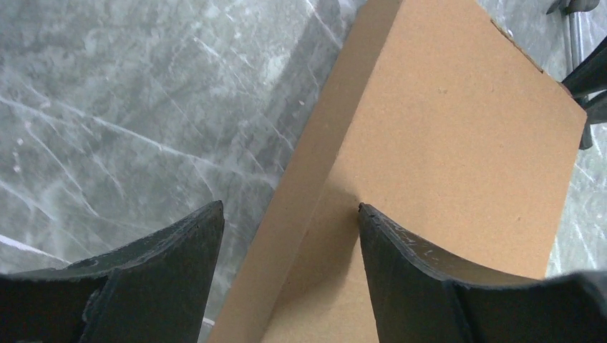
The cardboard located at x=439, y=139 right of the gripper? yes
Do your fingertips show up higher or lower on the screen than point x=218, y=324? higher
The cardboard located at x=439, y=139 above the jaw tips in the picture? yes
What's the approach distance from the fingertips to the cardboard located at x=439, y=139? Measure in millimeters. 43
